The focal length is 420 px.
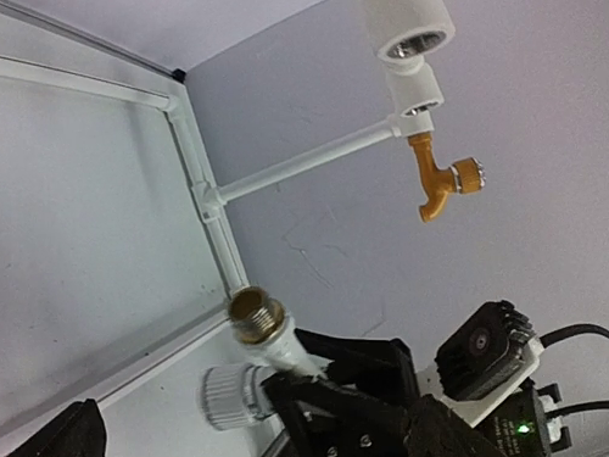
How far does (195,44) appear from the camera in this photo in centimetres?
74.9

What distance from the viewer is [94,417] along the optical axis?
8.6 centimetres

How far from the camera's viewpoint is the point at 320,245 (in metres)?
0.78

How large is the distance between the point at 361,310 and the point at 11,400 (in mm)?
603

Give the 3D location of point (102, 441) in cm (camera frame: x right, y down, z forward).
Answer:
(-5.2, 5.7, 9.1)

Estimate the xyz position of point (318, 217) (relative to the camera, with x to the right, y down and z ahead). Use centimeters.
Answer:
(2.6, -2.0, 77.7)

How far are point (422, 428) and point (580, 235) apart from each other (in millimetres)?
724

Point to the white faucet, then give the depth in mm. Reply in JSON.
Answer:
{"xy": [261, 336], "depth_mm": 175}

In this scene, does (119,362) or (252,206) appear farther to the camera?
(252,206)

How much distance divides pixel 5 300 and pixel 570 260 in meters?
0.83

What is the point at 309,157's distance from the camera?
631mm

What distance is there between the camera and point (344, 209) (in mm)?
763

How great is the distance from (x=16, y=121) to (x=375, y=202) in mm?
588

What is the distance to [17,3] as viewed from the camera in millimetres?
424

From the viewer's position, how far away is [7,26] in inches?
15.17

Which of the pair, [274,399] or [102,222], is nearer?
[274,399]

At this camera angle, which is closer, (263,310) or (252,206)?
(263,310)

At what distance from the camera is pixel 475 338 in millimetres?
211
